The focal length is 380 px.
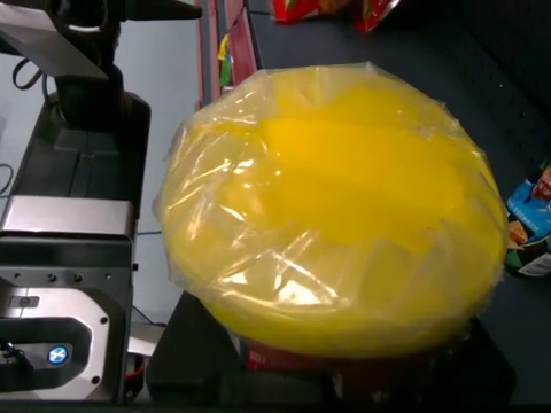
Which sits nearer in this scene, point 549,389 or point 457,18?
point 549,389

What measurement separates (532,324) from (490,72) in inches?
12.41

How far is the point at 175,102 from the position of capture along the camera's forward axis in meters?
1.612

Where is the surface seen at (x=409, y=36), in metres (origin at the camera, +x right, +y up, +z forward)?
(0.201, 0.257, 0.564)

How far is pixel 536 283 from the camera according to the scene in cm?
31.9

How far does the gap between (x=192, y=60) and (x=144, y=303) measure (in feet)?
3.918

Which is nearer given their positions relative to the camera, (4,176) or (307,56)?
(307,56)

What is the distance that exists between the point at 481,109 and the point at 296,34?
0.850 ft

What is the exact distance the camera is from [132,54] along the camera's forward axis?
1.782 meters

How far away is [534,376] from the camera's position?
10.61 inches

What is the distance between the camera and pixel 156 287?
3.825ft

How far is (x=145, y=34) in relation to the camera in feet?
6.176

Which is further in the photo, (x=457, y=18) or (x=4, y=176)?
(x=4, y=176)

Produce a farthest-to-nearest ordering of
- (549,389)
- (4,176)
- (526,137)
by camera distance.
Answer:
(4,176) > (526,137) > (549,389)

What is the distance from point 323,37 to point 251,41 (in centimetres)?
10.8

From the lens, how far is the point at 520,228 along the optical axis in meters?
0.297

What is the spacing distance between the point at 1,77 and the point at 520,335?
1.983 m

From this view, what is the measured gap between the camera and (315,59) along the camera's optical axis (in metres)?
0.481

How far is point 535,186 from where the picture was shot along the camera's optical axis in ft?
0.944

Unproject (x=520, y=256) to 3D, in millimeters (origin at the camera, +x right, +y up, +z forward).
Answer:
(199, -41, 303)

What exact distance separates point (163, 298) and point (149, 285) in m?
0.066

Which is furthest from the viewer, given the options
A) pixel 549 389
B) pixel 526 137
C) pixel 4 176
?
pixel 4 176

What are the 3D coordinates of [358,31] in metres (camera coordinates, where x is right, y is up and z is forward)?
(0.121, 0.256, 0.547)
